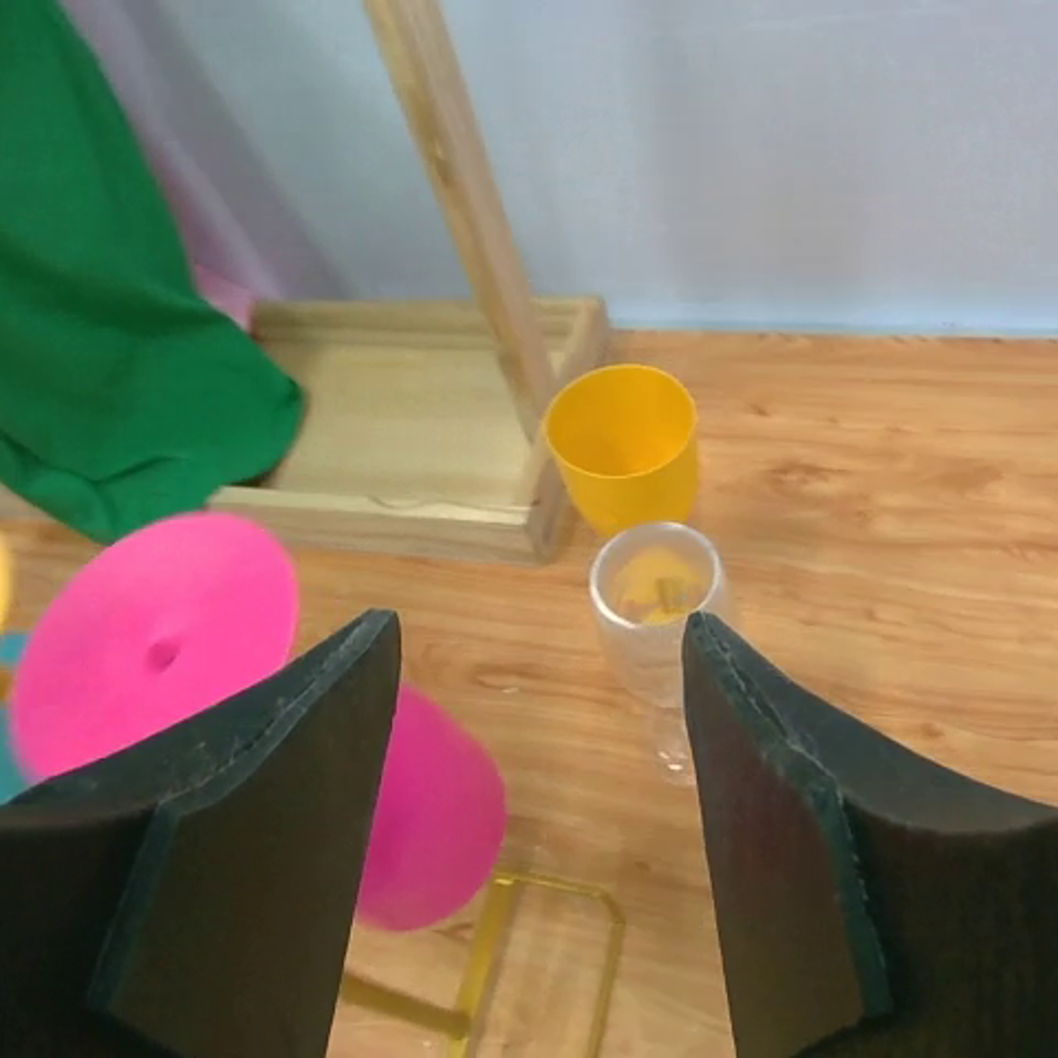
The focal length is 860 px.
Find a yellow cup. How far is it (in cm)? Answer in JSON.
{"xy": [618, 428], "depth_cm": 50.9}
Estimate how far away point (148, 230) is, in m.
0.69
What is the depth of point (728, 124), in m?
0.61
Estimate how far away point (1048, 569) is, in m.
0.54
